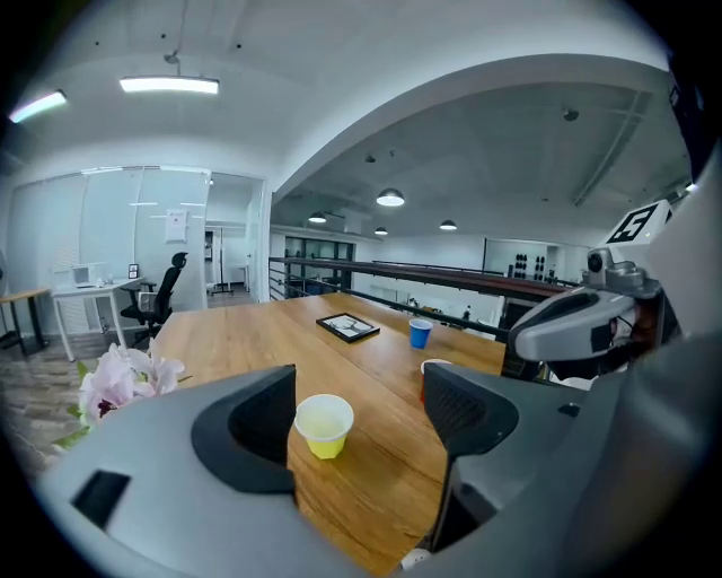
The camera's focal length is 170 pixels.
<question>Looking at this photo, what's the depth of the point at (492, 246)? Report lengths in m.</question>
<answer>4.64 metres</answer>
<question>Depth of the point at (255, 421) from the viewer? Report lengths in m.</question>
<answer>0.05 metres</answer>
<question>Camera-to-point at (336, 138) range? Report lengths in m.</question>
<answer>1.29 metres</answer>
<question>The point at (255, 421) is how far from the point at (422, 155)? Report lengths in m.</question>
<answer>4.29 metres</answer>
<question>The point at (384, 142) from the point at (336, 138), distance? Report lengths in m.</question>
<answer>2.15 metres</answer>
